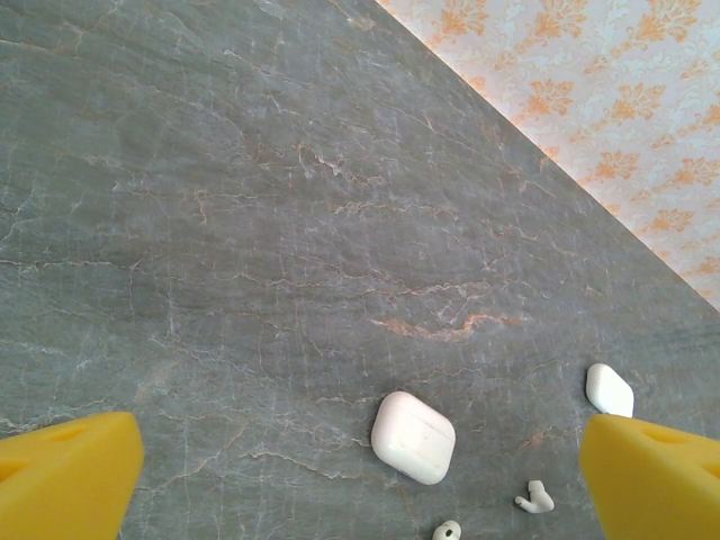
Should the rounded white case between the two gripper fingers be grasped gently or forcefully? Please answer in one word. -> Gently
Does pixel column 455, row 317 or pixel column 42, row 122 sit farther from the camera? Answer in JSON. -> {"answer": "pixel column 455, row 317"}
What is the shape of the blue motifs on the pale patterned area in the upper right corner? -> The motifs are floral, but they are orange rather than blue.
Depth comparison between the small white case at column 610, row 390 and pixel column 81, row 291: which is farther? Answer in JSON. -> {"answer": "small white case at column 610, row 390"}
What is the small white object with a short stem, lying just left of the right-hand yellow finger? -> A wireless earbud
